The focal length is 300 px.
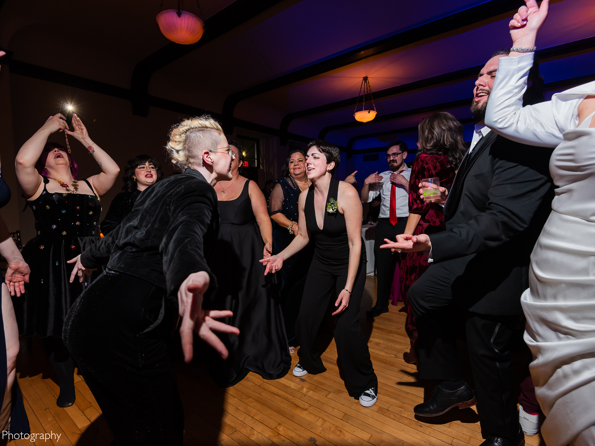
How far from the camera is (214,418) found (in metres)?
1.75

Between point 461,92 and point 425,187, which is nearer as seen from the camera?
point 425,187

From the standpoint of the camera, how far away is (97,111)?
5639 millimetres

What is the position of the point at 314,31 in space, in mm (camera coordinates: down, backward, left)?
(-3477, -5375, -297)

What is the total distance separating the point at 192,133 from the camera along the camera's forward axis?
1405 millimetres

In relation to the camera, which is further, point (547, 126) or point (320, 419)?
point (320, 419)

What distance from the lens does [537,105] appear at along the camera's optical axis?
1.09 m

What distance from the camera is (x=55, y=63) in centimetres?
509

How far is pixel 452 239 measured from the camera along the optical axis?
1.15 m

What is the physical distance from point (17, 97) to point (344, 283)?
238 inches

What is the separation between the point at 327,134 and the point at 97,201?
12.3 metres

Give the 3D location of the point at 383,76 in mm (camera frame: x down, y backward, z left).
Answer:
(-3742, -7646, -2188)

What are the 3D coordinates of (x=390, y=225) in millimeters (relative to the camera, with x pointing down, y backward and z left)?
(33, -3408, -1059)

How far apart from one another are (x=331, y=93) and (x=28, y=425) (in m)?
9.01

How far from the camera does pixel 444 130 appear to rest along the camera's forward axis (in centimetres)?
215

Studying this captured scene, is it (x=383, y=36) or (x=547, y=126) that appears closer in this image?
(x=547, y=126)

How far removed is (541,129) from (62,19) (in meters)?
6.54

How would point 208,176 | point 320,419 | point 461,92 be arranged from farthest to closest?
point 461,92
point 320,419
point 208,176

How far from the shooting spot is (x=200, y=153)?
1.36m

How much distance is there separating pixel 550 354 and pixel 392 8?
561cm

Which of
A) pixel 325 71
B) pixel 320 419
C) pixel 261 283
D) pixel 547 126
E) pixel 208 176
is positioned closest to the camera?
pixel 547 126

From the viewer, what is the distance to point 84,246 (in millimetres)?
1999

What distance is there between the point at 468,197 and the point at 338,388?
4.99 feet
